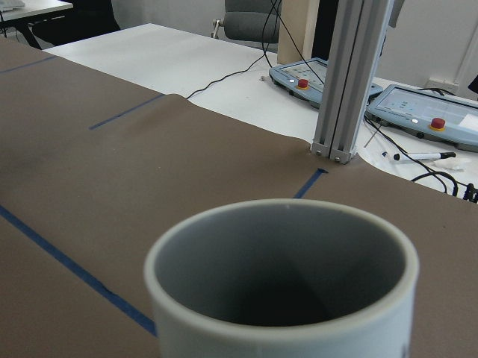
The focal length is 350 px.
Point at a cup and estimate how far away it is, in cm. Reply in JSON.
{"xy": [271, 277], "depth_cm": 14.8}
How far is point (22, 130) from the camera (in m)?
0.618
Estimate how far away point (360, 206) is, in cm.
49.5
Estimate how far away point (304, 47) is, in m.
1.121
